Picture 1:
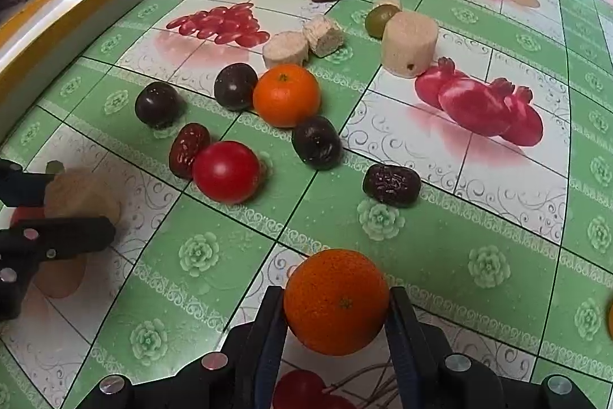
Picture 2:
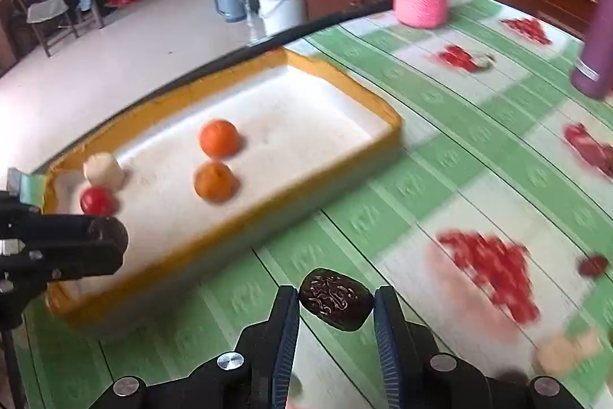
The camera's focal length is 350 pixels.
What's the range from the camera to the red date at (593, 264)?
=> About 21 centimetres.
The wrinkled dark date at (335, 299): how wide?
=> About 2 centimetres.
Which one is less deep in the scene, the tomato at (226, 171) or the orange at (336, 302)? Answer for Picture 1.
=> The orange.
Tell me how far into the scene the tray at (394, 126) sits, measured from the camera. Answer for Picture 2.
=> About 25 centimetres.
